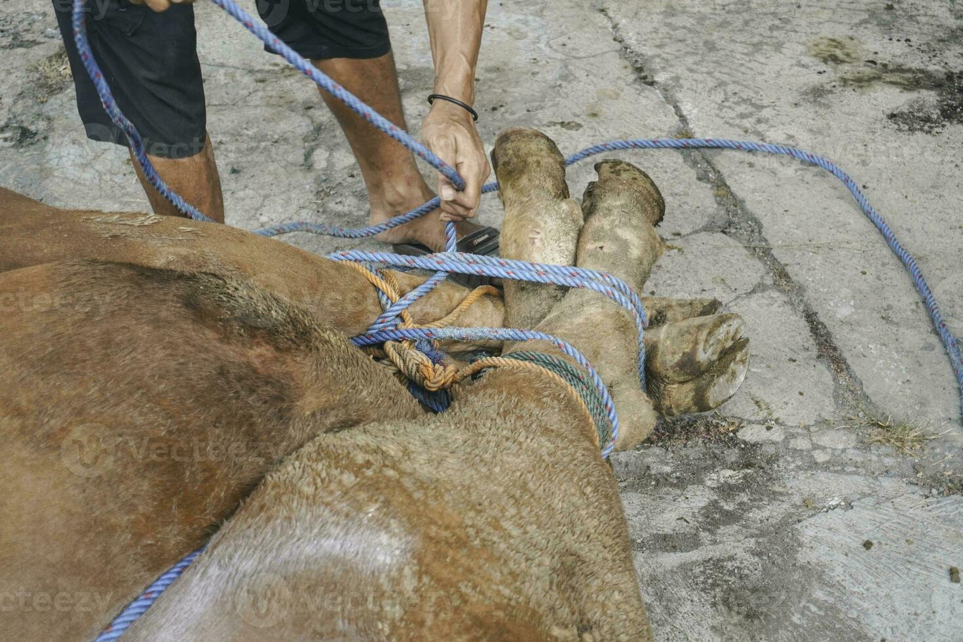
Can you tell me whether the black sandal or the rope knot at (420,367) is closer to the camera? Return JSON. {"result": "rope knot"}
